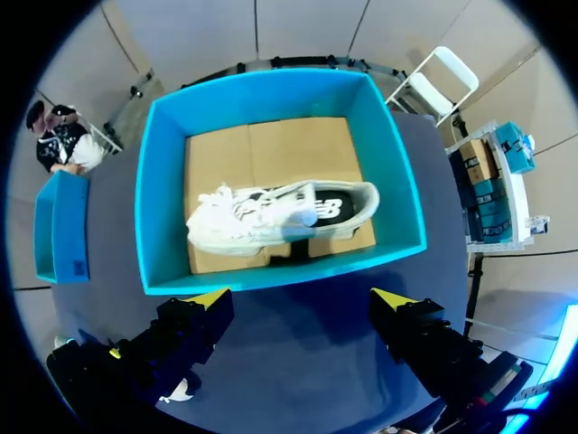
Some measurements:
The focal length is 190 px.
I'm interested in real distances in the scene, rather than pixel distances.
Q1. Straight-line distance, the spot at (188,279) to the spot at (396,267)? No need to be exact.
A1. Approx. 38 cm.

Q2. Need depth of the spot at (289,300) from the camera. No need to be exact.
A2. Approx. 32 cm.

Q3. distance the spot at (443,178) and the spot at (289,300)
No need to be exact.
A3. Approx. 48 cm.

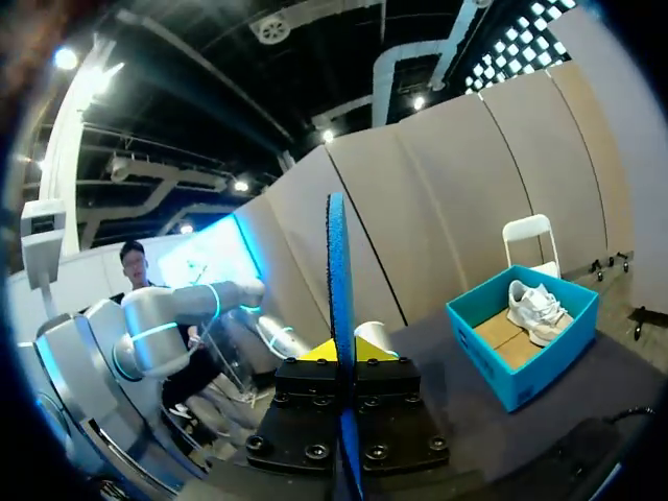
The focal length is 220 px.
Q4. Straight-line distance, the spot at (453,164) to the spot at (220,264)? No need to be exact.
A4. Approx. 223 cm.

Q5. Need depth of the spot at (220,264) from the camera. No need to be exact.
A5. Approx. 183 cm.

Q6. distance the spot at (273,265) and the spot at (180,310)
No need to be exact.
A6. Approx. 167 cm.

